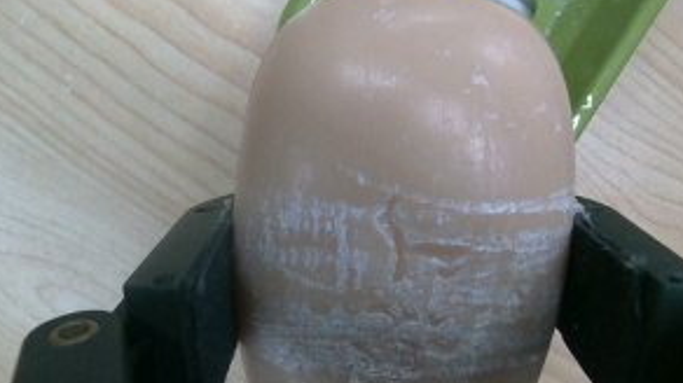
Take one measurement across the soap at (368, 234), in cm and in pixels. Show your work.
Physical span: about 5.3 cm
Edge pixels: (235, 234), (569, 234)
Apparent span = 569 - 235 = 334 px
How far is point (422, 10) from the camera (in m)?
0.069
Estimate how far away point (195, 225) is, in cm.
8.4
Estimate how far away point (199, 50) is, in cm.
17.0
